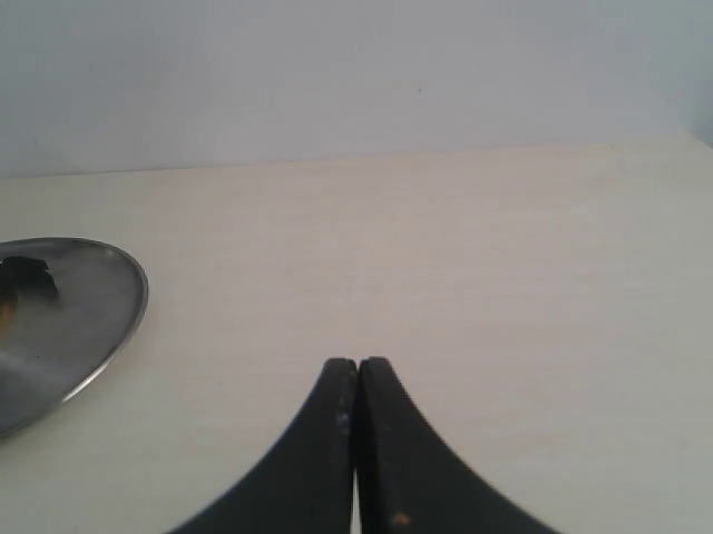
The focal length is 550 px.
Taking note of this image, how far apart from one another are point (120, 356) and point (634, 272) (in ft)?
1.362

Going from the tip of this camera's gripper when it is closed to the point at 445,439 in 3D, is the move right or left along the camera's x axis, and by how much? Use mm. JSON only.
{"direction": "right", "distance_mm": 53}

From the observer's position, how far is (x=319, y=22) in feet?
1.944

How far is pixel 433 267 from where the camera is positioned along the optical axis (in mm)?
482

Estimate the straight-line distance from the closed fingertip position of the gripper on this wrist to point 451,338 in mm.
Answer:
296

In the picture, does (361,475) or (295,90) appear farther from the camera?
(295,90)

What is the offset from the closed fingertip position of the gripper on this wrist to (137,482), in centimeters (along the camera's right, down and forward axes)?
(-12.6, 10.2, 19.7)

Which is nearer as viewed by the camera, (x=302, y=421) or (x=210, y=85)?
(x=302, y=421)

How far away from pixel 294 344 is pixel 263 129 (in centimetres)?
34.1

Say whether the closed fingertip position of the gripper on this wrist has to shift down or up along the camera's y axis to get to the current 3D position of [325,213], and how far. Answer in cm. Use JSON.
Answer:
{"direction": "up", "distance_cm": 6.8}

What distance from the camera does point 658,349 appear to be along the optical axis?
0.390 metres

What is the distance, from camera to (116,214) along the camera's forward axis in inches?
23.04

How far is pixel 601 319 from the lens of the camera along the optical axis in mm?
417

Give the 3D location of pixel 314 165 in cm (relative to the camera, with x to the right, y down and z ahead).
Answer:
(-4.9, -9.9, 67.2)

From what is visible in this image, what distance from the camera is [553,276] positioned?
1.525 ft

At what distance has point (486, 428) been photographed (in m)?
0.338

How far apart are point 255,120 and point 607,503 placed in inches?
20.74

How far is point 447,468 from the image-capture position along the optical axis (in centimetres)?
7.6

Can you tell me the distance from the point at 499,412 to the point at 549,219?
256 millimetres

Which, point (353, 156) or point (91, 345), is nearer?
point (91, 345)

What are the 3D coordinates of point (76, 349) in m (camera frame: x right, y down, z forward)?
(-0.203, 0.076, 0.405)

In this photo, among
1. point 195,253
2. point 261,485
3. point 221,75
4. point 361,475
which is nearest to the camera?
point 261,485

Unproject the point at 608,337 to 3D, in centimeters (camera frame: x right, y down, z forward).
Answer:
(18.4, 6.7, 40.1)

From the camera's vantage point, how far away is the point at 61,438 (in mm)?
343

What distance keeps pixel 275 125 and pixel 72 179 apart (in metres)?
0.249

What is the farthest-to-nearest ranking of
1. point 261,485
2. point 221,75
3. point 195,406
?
point 221,75, point 195,406, point 261,485

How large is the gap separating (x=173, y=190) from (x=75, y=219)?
105 mm
